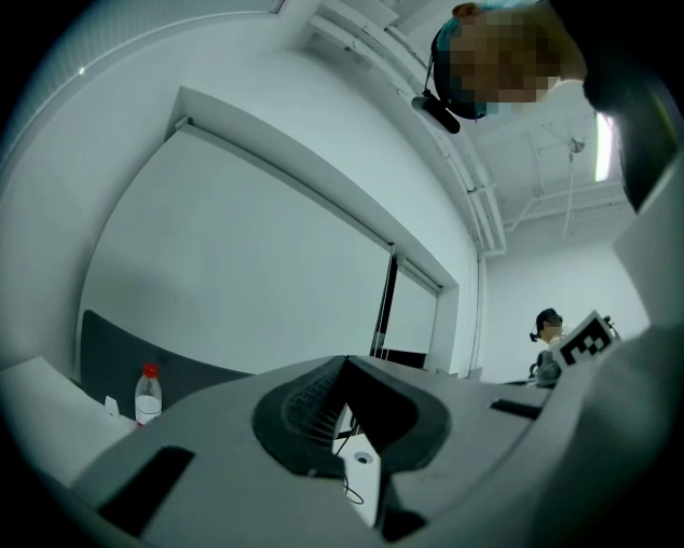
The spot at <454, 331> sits 1165 mm from the camera.
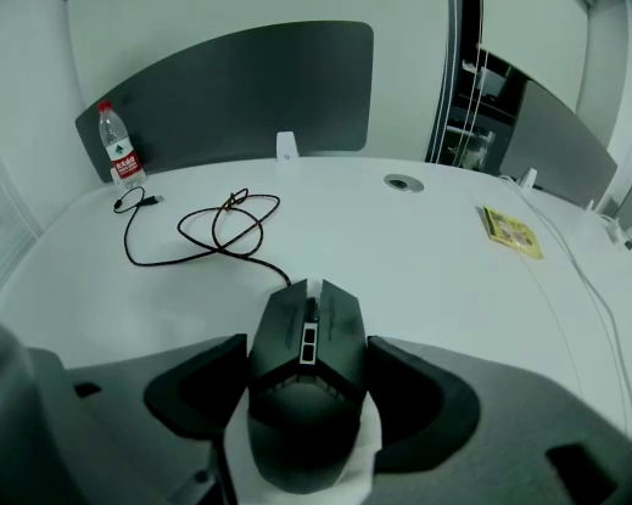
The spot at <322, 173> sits 302 mm from the camera.
